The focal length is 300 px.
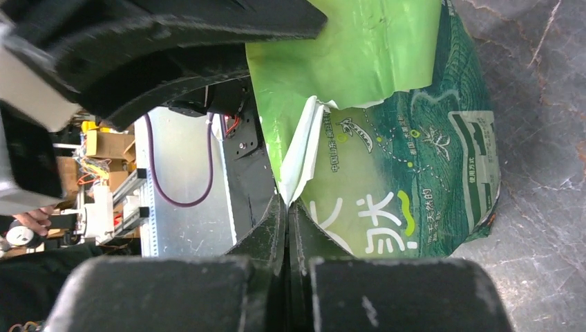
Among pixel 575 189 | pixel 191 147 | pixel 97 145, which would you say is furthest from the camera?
pixel 97 145

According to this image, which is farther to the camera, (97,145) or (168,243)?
(97,145)

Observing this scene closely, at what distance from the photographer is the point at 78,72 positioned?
0.384ft

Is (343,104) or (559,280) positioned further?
(559,280)

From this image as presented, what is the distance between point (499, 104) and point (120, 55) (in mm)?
271

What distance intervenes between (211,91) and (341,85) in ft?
1.112

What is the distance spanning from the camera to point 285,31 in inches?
5.52

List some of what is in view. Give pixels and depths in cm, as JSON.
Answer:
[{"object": "green pouch", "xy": [394, 173], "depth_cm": 16.1}]

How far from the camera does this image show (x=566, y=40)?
216 millimetres

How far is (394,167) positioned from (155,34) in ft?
0.432

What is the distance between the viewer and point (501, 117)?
0.795 ft

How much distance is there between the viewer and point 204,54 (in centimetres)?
15.9

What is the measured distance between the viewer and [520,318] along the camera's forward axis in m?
0.227

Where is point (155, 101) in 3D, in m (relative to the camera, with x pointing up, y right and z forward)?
(0.036, -0.075, 0.164)

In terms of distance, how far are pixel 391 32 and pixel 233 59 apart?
0.083 metres

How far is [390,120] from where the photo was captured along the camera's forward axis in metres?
0.163

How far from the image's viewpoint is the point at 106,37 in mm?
112

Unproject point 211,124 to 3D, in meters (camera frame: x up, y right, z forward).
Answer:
(0.081, -0.155, 0.575)
